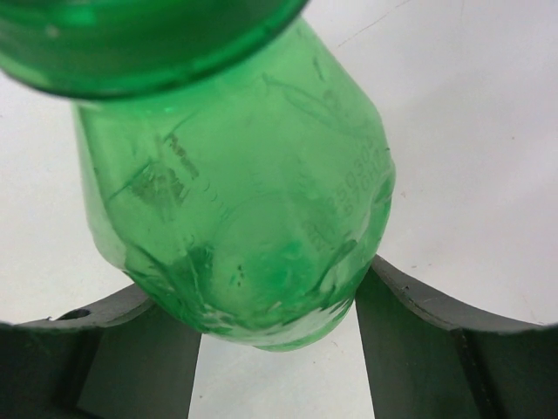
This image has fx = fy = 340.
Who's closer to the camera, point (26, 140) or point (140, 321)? point (140, 321)
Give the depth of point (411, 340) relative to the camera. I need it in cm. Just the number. 7.9
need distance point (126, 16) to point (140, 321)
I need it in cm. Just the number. 24.6
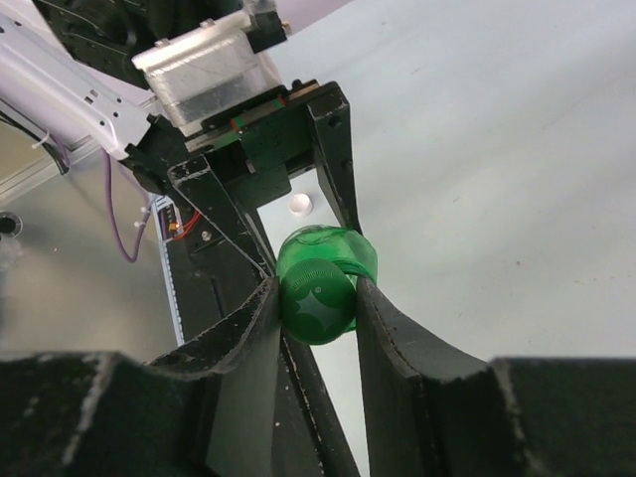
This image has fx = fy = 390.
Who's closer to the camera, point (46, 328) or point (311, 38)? point (46, 328)
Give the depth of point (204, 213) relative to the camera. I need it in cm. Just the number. 22.1
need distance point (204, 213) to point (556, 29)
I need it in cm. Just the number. 58.3
